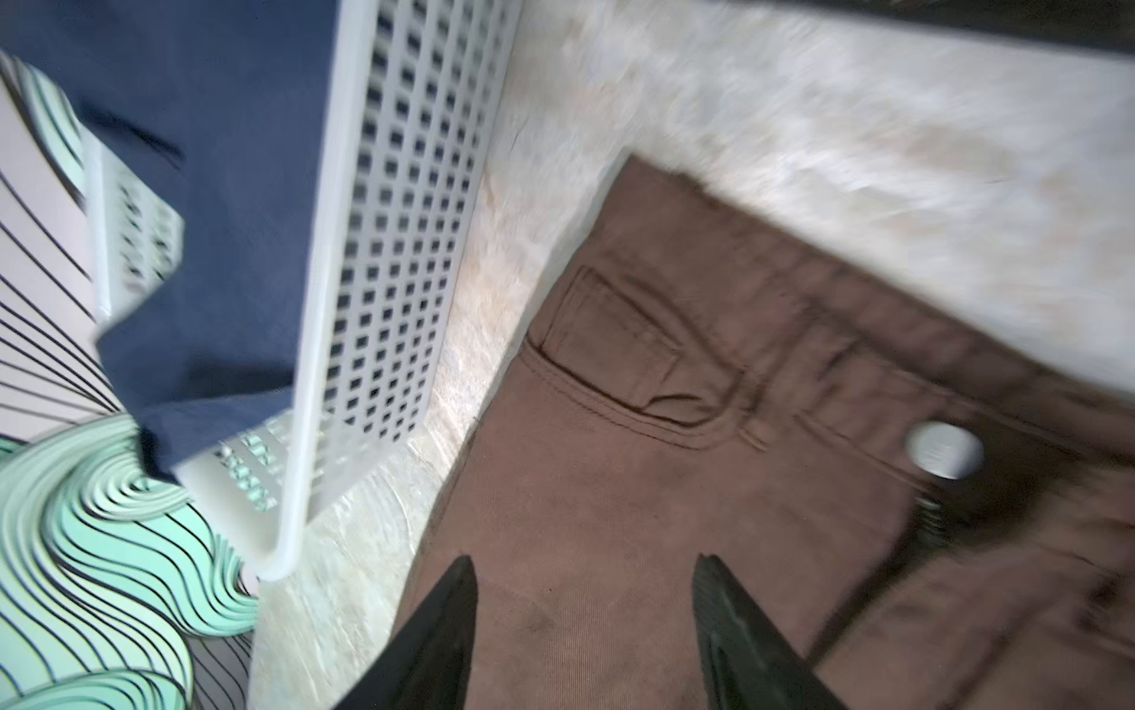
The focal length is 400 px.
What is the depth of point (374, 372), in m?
0.201
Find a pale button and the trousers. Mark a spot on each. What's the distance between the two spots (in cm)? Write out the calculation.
Pale button: pixel (943, 447), depth ≈ 14.0 cm
Trousers: pixel (723, 380), depth ≈ 17.2 cm
Difference across the image ≈ 6.9 cm
Depth difference = 17.2 - 14.0 = 3.2 cm
Total distance = √(difference across the image² + depth difference²) = √(6.9² + 3.2²) = 7.6 cm
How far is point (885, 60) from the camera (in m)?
0.141
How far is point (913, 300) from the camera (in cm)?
14.5
